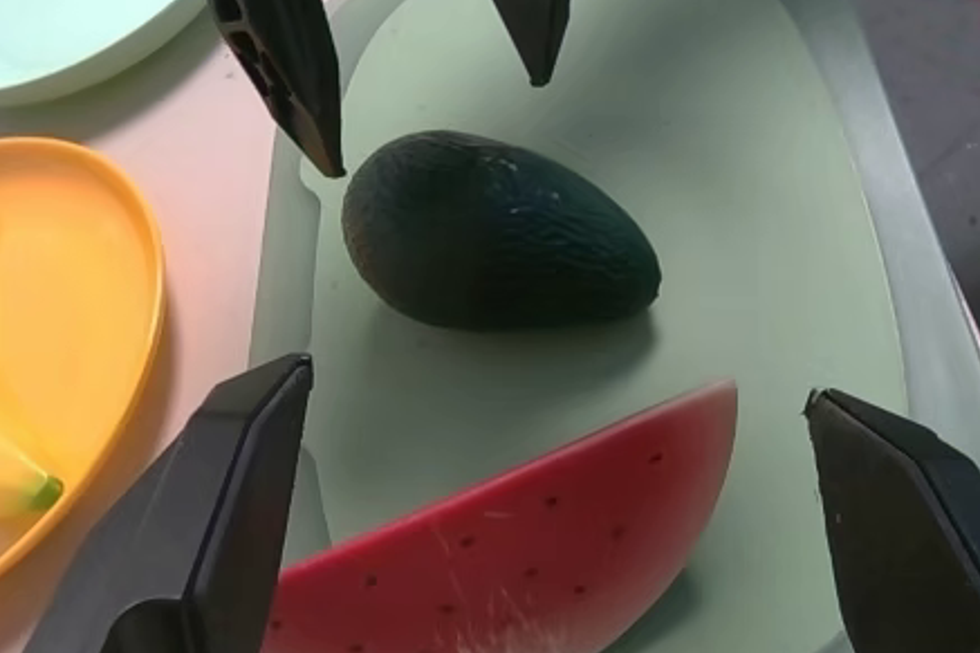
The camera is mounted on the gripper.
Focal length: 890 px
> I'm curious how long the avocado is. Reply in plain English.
I make the avocado about 3.7 in.
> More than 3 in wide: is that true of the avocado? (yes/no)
No
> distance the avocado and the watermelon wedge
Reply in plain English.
I get 3.6 in.
